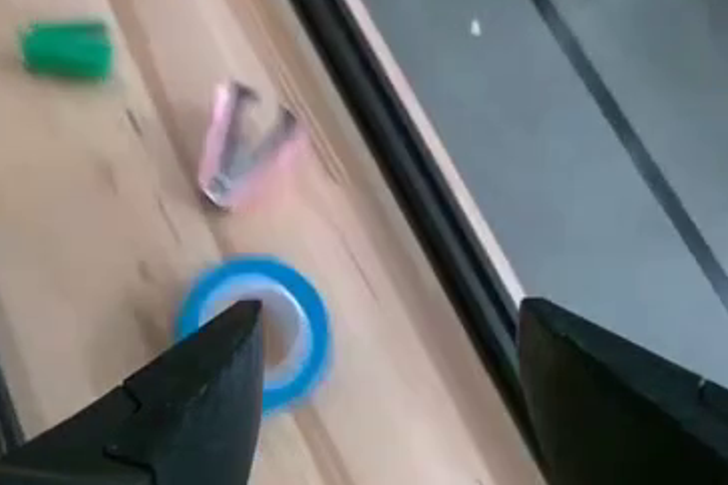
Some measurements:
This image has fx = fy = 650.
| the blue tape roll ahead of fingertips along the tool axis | 14.1 centimeters |
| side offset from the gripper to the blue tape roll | left by 4.1 centimeters |
